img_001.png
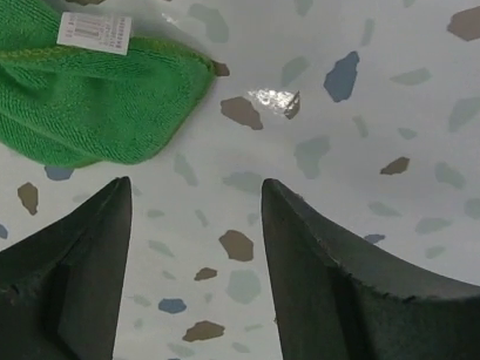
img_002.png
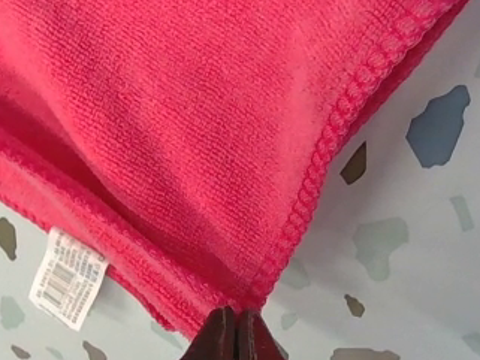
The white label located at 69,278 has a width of 2 centimeters.
